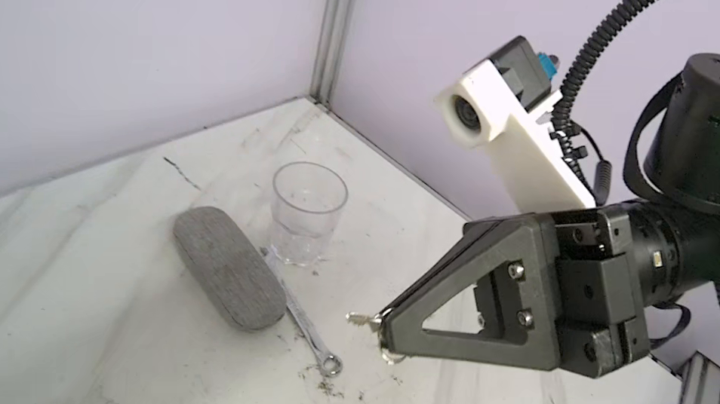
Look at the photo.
If a marble started at the grey case at (228,267) and rolled straight toward the left edge of the photo, would it cross the photo's centre line? no
Could the gripper sweep through the whole left half of the photo and hit the grey case at (228,267)? yes
